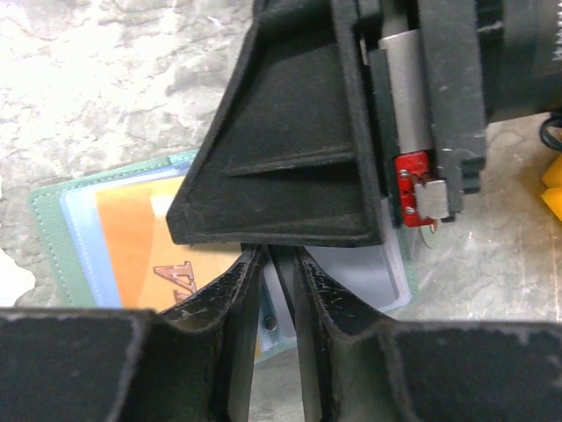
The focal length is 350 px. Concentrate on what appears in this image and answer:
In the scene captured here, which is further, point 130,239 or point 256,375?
point 256,375

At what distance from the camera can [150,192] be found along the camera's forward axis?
0.142m

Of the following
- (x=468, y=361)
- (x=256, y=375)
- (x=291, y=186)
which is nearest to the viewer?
(x=468, y=361)

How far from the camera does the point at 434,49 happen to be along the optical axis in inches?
2.79

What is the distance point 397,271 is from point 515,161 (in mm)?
102

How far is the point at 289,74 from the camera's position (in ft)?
0.311

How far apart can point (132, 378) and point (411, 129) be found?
0.261 ft

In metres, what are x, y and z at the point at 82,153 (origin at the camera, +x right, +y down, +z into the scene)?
(-0.085, -0.026, 0.148)

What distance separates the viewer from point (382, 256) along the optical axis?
15.8 centimetres

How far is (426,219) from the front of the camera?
8.8cm

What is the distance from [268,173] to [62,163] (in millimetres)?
98

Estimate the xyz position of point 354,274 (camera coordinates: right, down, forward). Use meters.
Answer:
(0.034, 0.028, 0.156)

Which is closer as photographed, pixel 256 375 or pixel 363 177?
pixel 363 177

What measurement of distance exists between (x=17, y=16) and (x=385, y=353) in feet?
0.615

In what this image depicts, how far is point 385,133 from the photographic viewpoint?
85mm

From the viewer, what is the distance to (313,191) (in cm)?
10.3

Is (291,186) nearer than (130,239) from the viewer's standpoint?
Yes

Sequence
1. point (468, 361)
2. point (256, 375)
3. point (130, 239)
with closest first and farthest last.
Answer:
point (468, 361)
point (130, 239)
point (256, 375)

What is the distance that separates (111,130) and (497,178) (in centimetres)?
20.1

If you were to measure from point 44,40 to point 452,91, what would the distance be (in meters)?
0.160

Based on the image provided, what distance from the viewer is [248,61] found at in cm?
9.2

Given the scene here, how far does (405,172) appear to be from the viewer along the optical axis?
0.086 m

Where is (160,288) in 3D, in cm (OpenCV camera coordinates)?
(-5.1, 3.2, 14.5)
